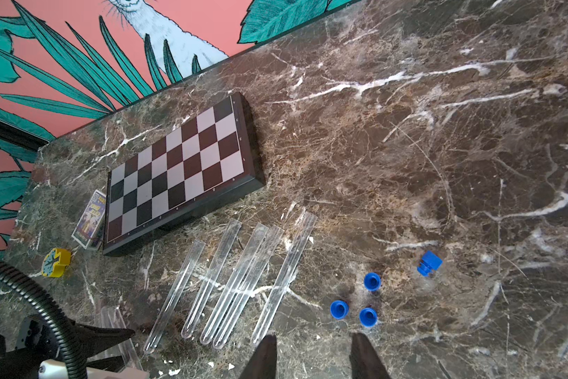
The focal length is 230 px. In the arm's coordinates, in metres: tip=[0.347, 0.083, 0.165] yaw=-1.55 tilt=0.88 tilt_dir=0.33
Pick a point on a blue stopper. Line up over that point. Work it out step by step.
Blue stopper: at (339, 306)
Spot straight below the gripper: (365, 323)
Offset right in the image: about -0.023 m
Offset up in the image: about 0.014 m
Image right, in the arm's axes = (cos(yaw), sin(yaw)) = (cos(-1.55), sin(-1.55)) = (0.021, -1.000)
Image up, in the arm's axes = (-sin(yaw), cos(yaw)) = (1.000, 0.021)
Move = offset right * image right + offset up * image up = -0.023 * (0.021, -1.000) + 0.014 * (1.000, 0.021) = (0.014, 0.023) m
Target = tip + move = (0.347, 0.083) + (0.014, 0.023) = (0.361, 0.106) m
Distance to move = sqrt(0.014^2 + 0.023^2) = 0.027 m
Lined up before moving (within 0.02 m)? 0.027 >= 0.02, so no
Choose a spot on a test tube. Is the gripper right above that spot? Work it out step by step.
Test tube: at (194, 252)
Spot straight below the gripper: (365, 323)
Offset right in the image: about -0.232 m
Offset up in the image: about 0.080 m
Image right, in the arm's axes = (cos(yaw), sin(yaw)) = (cos(-1.55), sin(-1.55)) = (0.021, -1.000)
Image up, in the arm's axes = (-sin(yaw), cos(yaw)) = (1.000, 0.021)
Move = offset right * image right + offset up * image up = -0.232 * (0.021, -1.000) + 0.080 * (1.000, 0.021) = (0.075, 0.234) m
Target = tip + move = (0.347, 0.083) + (0.075, 0.234) = (0.422, 0.317) m
Distance to move = sqrt(0.075^2 + 0.234^2) = 0.246 m
Lined up (within 0.02 m)? 0.246 >= 0.02, so no
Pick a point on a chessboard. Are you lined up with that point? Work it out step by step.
Chessboard: at (197, 170)
Spot straight below the gripper: (365, 323)
Offset right in the image: about -0.216 m
Offset up in the image: about 0.182 m
Image right, in the arm's axes = (cos(yaw), sin(yaw)) = (cos(-1.55), sin(-1.55)) = (0.021, -1.000)
Image up, in the arm's axes = (-sin(yaw), cos(yaw)) = (1.000, 0.021)
Move = offset right * image right + offset up * image up = -0.216 * (0.021, -1.000) + 0.182 * (1.000, 0.021) = (0.177, 0.220) m
Target = tip + move = (0.347, 0.083) + (0.177, 0.220) = (0.524, 0.303) m
Distance to move = sqrt(0.177^2 + 0.220^2) = 0.282 m
Lined up (within 0.02 m)? 0.282 >= 0.02, so no
